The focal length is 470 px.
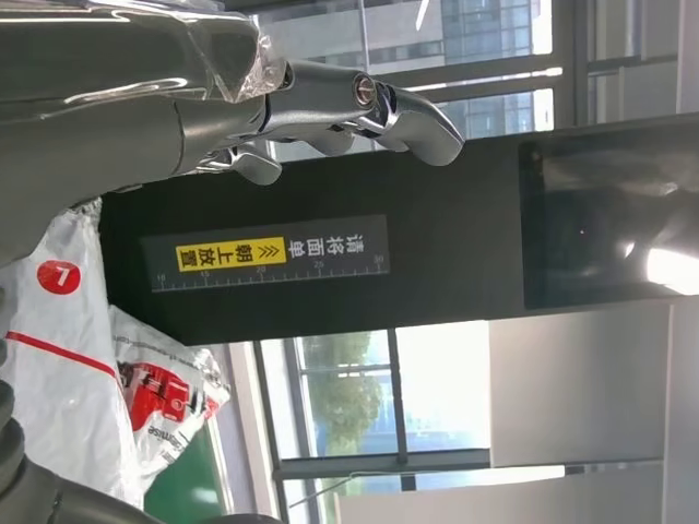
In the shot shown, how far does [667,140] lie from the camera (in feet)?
1.166

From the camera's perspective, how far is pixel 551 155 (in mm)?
362

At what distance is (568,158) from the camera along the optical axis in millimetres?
361

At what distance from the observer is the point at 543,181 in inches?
14.39

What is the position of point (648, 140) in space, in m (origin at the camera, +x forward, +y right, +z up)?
(0.356, 0.224, 0.091)

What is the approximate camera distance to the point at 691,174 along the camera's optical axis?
35.9 centimetres

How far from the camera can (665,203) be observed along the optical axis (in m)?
0.364

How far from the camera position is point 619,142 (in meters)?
0.357

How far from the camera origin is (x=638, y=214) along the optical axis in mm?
367

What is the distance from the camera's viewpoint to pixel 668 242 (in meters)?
0.370
